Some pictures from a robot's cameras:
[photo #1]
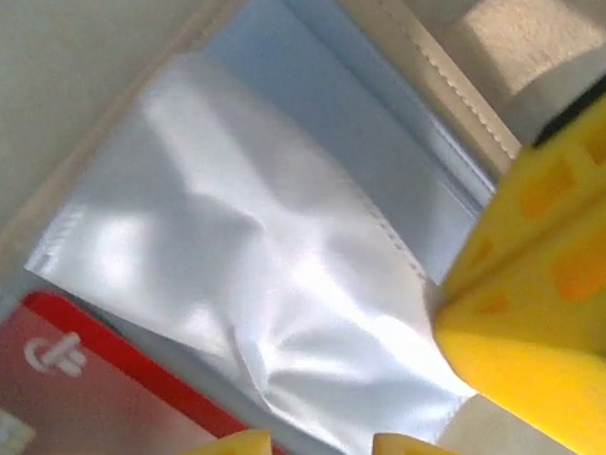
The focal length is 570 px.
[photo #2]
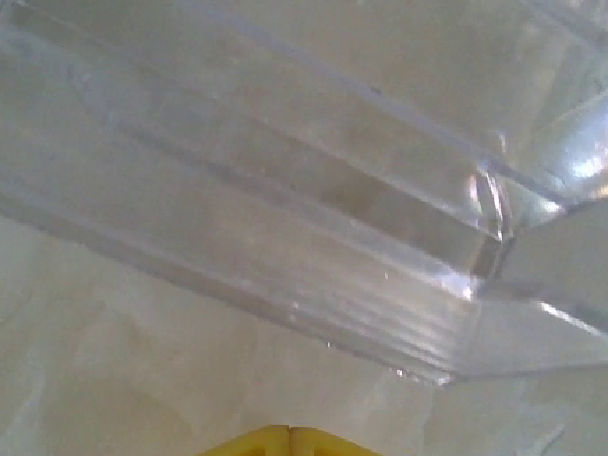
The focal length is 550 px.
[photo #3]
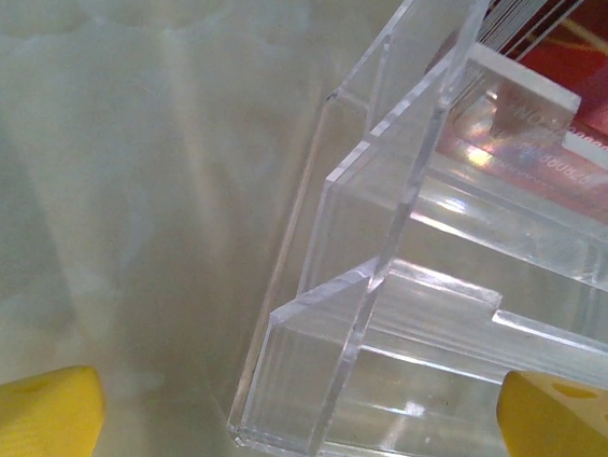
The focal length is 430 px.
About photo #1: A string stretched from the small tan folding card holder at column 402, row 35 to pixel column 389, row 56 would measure 0.6 cm.
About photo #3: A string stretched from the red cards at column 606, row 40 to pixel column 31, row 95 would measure 11.0 cm.
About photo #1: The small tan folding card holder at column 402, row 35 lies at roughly 12.8 cm from the camera.
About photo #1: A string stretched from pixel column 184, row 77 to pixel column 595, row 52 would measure 10.4 cm.
